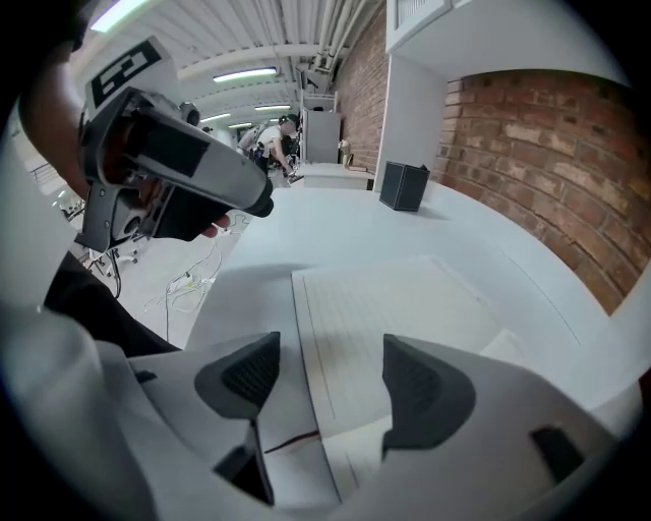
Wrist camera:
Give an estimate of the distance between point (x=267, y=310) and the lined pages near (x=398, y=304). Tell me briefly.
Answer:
Approximately 12.8 cm.
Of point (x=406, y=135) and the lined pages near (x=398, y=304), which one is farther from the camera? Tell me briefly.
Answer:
Point (x=406, y=135).
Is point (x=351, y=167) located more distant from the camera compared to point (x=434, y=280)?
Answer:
Yep
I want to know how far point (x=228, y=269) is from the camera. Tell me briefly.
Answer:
About 17.6 cm.
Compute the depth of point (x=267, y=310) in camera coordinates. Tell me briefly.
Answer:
Roughly 13.5 cm from the viewpoint.
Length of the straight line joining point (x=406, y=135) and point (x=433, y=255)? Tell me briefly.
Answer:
Looks like 48.4 cm.
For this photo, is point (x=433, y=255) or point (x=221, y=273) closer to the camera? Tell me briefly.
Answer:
Going with point (x=221, y=273).
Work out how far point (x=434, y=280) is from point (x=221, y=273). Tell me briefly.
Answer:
About 27.2 cm apart.
